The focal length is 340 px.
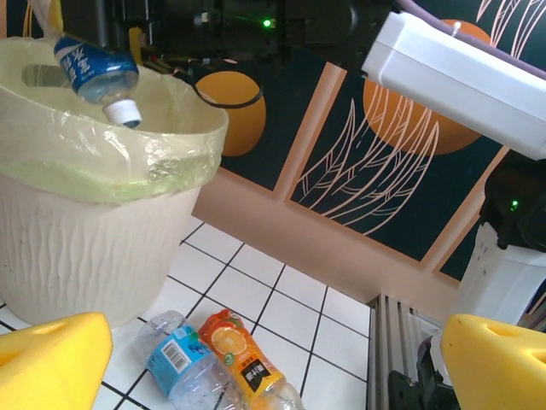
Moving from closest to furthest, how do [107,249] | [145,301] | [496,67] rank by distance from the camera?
[496,67] < [107,249] < [145,301]

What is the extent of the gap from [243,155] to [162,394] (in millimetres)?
482

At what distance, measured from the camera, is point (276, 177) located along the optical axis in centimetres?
73.8

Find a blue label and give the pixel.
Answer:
[92, 69]

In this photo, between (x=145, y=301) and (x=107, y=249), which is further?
(x=145, y=301)

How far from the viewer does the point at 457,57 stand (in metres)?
0.27

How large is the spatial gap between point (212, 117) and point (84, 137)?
20.4 centimetres

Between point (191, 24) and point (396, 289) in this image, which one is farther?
point (396, 289)

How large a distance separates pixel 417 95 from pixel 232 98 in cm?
48.4

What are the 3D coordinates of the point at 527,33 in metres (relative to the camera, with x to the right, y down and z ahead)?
(0.409, -0.276, 0.534)

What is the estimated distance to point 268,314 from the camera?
585 mm

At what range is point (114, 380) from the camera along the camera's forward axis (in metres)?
0.40

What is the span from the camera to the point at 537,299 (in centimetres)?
67.9

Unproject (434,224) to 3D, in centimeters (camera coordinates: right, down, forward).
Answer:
(33.1, 3.5, 68.0)

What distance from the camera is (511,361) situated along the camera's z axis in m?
0.07

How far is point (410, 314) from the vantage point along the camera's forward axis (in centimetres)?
73.6

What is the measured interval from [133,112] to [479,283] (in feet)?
1.29

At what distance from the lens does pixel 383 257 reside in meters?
0.74
